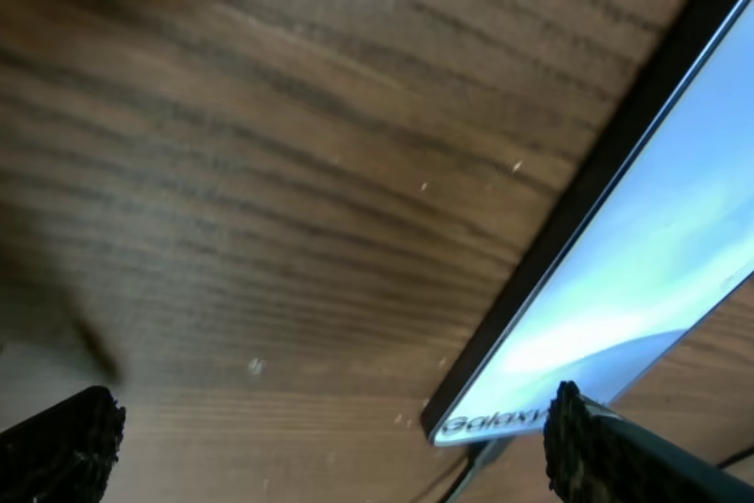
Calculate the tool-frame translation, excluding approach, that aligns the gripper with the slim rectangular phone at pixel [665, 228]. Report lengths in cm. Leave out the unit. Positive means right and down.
[7.8, -3.0]
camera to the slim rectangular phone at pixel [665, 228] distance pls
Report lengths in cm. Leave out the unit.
10.7
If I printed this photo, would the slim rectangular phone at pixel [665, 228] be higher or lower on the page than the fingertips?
higher
